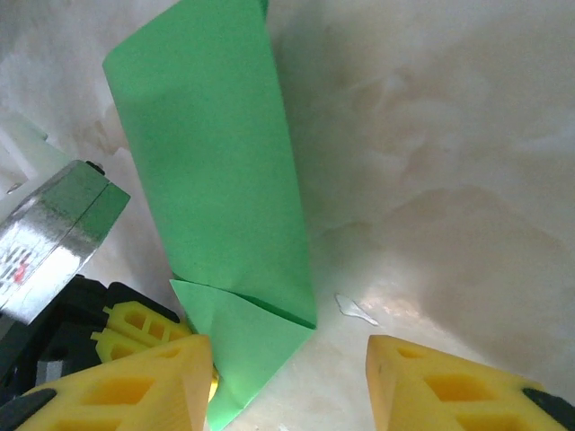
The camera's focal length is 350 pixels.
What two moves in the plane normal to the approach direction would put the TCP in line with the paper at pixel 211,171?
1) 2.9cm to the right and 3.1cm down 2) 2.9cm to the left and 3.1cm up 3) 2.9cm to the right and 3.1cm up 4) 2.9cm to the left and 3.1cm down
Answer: 2
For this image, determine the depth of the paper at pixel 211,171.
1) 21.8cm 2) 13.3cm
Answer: 2
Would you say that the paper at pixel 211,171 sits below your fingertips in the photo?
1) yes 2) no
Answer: 2
